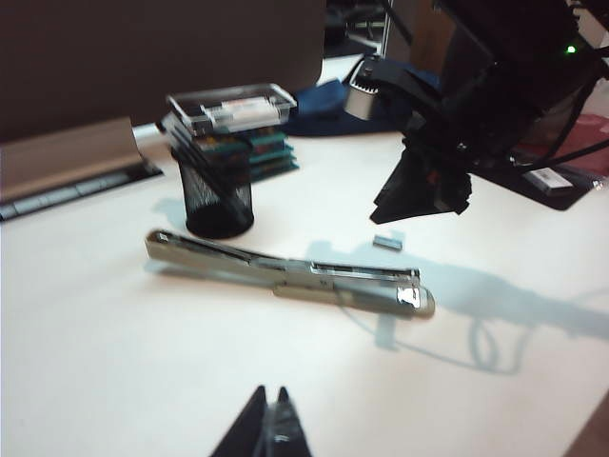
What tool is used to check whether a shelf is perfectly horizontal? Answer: A spirit level
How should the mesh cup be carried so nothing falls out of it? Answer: Keep it upright
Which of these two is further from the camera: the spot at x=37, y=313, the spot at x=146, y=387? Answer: The spot at x=37, y=313
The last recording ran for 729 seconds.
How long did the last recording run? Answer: 729 seconds
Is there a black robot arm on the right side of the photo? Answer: Yes, there is
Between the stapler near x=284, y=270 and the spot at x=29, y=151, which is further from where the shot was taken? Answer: The spot at x=29, y=151
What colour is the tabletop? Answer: White
